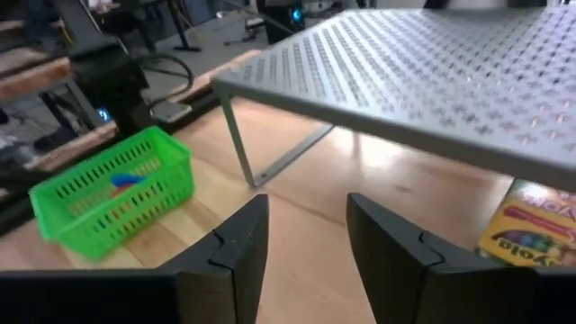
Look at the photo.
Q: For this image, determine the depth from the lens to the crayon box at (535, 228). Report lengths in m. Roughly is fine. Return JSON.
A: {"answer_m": 0.21}
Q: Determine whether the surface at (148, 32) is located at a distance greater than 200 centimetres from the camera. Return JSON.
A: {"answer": true}
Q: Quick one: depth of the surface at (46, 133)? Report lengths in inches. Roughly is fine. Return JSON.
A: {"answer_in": 79}
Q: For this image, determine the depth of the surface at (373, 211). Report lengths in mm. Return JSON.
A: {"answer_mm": 89}
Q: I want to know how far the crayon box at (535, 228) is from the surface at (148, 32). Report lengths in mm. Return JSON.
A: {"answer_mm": 4428}
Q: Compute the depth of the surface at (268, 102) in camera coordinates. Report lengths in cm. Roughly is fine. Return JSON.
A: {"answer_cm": 22}
